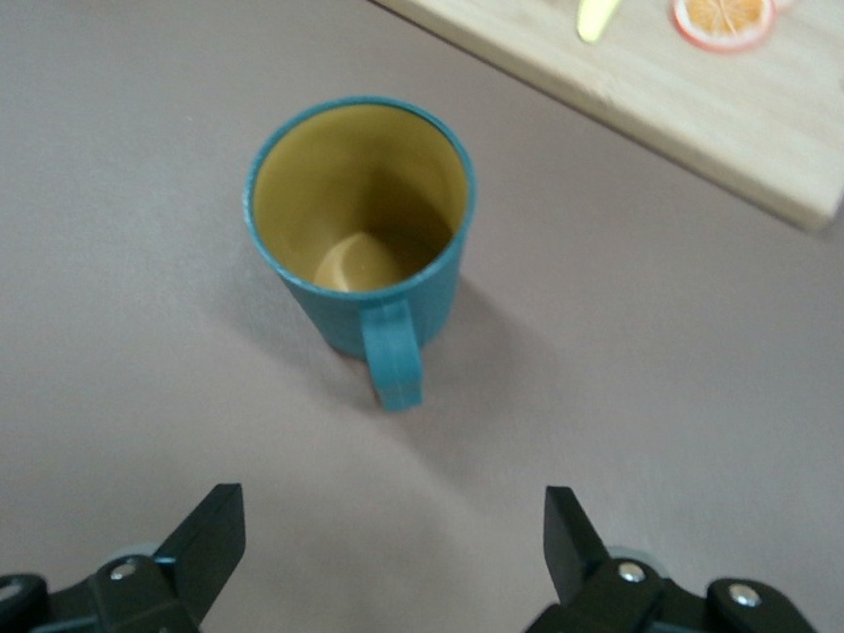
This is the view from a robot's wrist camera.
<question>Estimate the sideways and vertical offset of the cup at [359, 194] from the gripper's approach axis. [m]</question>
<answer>Move the gripper 0.021m left and 0.115m up.</answer>
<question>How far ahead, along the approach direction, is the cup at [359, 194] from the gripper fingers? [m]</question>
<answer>About 0.086m.</answer>
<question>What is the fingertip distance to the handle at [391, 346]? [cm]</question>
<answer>Roughly 5.5cm.</answer>
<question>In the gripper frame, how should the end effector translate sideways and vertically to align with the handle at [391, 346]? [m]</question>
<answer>The gripper should go 0.001m left and 0.054m up.</answer>
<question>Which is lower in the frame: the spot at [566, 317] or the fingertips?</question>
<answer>The fingertips are lower in the frame.</answer>
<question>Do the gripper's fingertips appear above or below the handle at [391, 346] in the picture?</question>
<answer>The gripper's fingertips appear below the handle at [391, 346] in the picture.</answer>
